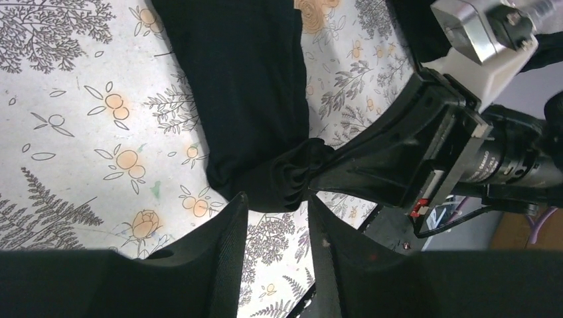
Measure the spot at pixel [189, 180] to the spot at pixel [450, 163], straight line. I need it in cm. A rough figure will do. roughly 19 centimeters
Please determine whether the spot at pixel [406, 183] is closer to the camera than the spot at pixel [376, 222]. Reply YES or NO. YES
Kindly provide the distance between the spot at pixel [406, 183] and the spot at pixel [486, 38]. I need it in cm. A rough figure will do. roughly 11 centimeters
